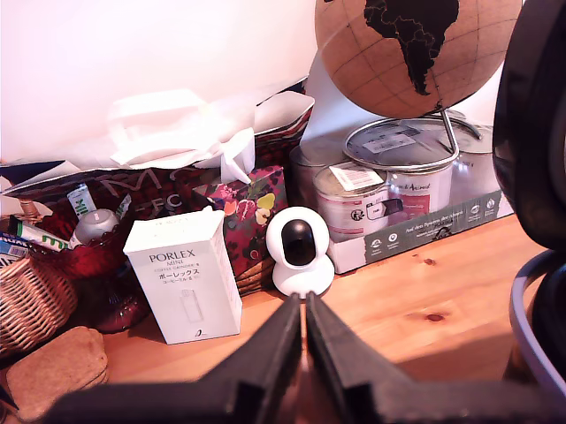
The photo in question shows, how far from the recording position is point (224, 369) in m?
0.08

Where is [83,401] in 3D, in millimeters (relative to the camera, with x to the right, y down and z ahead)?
(-28, 27, 56)

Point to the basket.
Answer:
[32, 299]

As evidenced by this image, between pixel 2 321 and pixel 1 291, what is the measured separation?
0.03 m

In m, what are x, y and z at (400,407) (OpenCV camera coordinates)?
(0.015, 0.026, 0.053)

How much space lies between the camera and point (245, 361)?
0.09 metres

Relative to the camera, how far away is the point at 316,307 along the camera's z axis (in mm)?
116

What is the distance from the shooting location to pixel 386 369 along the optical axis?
0.08m

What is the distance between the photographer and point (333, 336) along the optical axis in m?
0.10

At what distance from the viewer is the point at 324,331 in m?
0.10

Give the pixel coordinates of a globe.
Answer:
[416,54]

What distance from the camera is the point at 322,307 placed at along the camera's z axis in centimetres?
11.6

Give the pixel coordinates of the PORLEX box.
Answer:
(186, 277)

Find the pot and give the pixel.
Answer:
(524, 327)

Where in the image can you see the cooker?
[530, 132]

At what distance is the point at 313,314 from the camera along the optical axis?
0.11 metres
